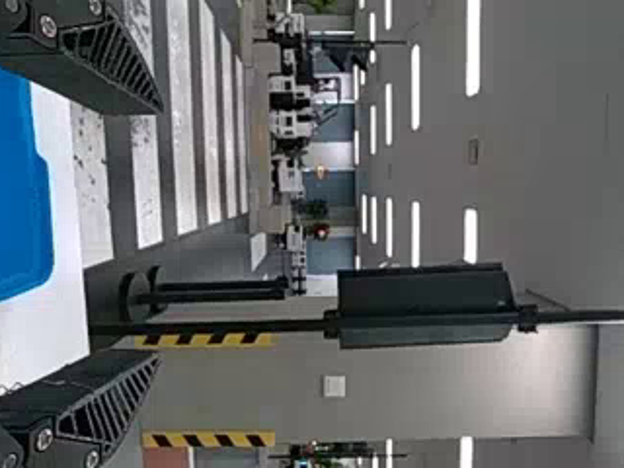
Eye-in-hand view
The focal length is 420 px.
### what is distance between the spot at (x=576, y=160) and the spot at (x=301, y=272)
(Unit: m) Tell me briefly.
The distance is about 8.65 m.

### Distance of the spot at (x=260, y=363) from camera < 6 m? True or false?
true

### Relative to the camera, is the spot at (x=301, y=272) farther off than the spot at (x=470, y=240)? True or false?
true

